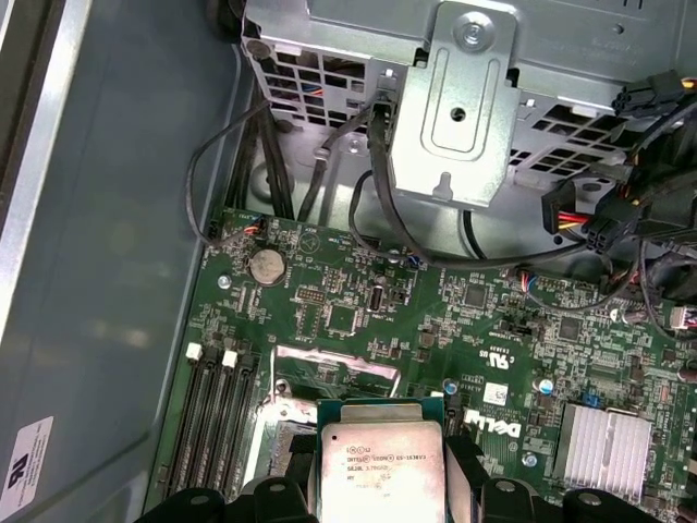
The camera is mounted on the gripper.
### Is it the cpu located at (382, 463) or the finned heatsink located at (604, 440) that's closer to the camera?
Going with the cpu.

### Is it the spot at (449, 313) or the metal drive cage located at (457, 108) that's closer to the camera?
Going with the metal drive cage located at (457, 108).

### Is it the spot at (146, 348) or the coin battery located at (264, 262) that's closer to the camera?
Going with the spot at (146, 348).

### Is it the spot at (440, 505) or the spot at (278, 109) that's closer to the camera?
Going with the spot at (440, 505).

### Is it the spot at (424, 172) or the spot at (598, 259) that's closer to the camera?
Going with the spot at (424, 172).

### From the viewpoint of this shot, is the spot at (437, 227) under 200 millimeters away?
no

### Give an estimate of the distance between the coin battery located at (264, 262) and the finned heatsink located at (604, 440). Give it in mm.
Somewhere around 217 millimeters.

